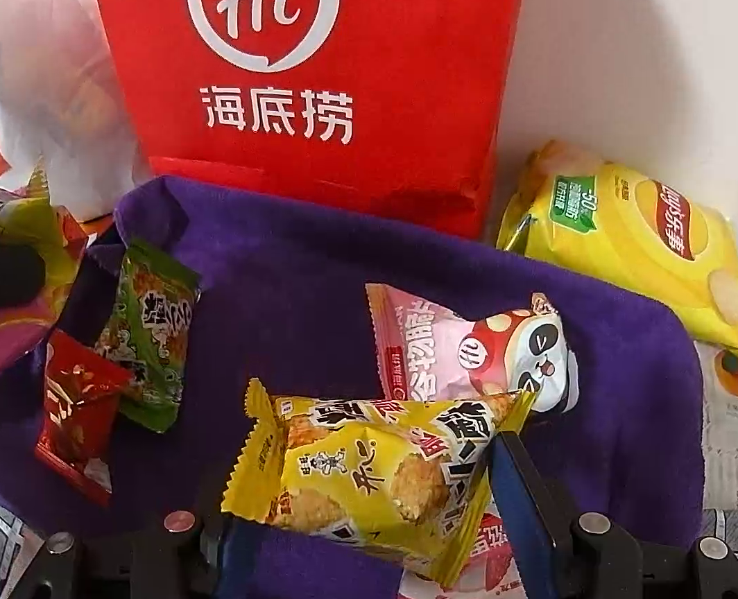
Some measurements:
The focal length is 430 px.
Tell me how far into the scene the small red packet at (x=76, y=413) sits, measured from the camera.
146 mm.
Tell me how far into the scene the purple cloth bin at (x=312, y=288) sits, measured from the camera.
232 mm.
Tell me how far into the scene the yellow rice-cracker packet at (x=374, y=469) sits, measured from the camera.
91 mm.
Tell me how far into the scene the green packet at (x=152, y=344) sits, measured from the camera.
173 mm.
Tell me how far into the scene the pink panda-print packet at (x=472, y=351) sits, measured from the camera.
152 mm.
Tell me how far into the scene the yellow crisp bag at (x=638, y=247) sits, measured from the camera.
205 mm.
